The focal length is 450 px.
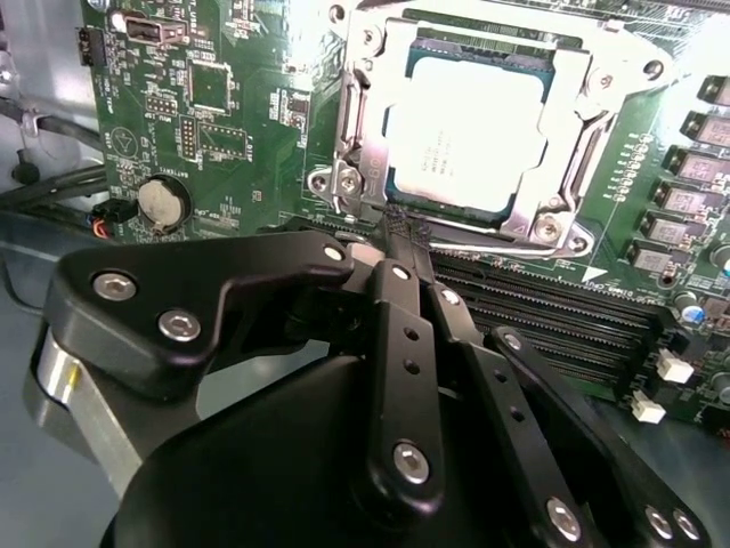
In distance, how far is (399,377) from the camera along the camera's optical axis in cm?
7.8

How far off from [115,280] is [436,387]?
5.7 cm

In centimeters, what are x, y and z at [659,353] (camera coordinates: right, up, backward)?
(10.1, -2.8, -15.2)

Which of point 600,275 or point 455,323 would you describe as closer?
point 455,323

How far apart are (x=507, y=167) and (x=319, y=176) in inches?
2.62

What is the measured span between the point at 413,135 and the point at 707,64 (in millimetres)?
82

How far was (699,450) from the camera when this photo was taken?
0.552 feet

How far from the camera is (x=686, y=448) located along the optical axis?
168 millimetres

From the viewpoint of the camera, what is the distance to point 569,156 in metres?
0.14

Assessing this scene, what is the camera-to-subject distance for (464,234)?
16.1 centimetres

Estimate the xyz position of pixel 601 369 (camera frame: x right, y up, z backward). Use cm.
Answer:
(9.1, -3.7, -17.1)

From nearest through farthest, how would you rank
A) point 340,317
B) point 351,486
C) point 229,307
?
1. point 351,486
2. point 229,307
3. point 340,317

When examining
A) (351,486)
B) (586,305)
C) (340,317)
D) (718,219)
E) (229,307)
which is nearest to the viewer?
(351,486)

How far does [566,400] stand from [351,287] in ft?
0.18

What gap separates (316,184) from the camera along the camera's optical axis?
17.0 centimetres

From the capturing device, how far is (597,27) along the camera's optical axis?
0.406ft

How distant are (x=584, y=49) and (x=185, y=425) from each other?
5.35 inches

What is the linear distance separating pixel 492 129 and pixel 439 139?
16 millimetres

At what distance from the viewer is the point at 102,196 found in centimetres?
21.6

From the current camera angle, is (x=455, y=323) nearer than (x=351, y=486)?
No

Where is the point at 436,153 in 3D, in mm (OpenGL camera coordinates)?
(24, 38, -145)

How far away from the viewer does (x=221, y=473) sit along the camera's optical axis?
0.06 m

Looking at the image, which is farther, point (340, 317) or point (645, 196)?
point (645, 196)
